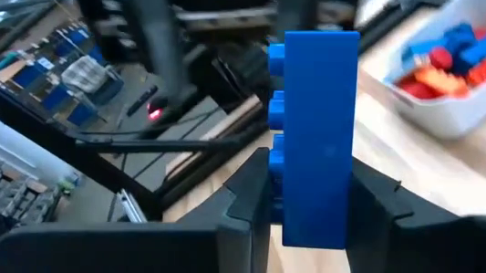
- How wide is the block at (319,50), so I know how far to open the claw? Tell me briefly.
- Somewhere near 19 mm.
- From the image, estimate how long the block at (319,50) really is. Answer in a sentence.
- I'd guess 62 mm.
- What's the camera depth reading for the block at (319,50)? Tell me briefly.
- Roughly 78 mm from the viewpoint.
